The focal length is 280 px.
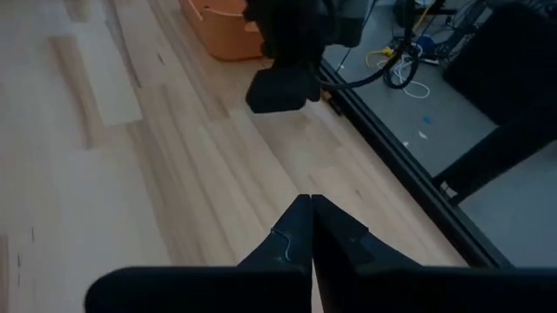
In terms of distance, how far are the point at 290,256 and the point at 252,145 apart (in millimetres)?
280

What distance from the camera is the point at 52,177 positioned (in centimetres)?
26.3

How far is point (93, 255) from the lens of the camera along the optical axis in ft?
0.766

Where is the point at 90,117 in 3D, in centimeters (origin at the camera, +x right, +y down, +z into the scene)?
(-21.0, -4.5, 30.9)

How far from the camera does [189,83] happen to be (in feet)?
1.223

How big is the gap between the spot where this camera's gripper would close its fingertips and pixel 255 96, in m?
0.192

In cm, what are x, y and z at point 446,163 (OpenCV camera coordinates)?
(94.8, 3.1, 161.7)

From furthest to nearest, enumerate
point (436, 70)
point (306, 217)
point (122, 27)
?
point (436, 70) > point (122, 27) > point (306, 217)

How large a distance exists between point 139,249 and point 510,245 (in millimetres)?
1726

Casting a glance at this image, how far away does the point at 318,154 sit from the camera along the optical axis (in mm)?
352

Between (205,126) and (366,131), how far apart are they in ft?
0.691

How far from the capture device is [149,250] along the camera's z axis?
245mm

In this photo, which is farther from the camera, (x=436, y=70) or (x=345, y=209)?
(x=436, y=70)

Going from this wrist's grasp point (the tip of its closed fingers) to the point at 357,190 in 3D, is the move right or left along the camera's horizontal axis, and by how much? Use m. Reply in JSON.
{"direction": "right", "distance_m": 0.079}

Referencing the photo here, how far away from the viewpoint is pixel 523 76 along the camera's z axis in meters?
1.724

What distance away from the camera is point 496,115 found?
75.87 inches

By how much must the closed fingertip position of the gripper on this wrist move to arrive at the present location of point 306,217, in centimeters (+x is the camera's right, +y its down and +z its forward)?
(-0.3, -0.1, -2.6)

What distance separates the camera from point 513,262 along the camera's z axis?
1.325m

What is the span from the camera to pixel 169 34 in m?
0.424

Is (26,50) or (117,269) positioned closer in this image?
(117,269)

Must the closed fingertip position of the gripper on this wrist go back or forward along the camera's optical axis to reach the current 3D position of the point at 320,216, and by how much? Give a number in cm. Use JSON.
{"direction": "back", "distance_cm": 2.5}

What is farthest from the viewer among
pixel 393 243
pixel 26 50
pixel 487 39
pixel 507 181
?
pixel 487 39

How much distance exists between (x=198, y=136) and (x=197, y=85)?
0.281 feet

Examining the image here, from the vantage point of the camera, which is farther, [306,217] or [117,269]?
[117,269]

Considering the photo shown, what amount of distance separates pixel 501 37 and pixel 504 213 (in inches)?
43.24

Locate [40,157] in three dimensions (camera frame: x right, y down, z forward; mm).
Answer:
(-233, -1, 271)

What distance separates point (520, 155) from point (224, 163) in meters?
1.102
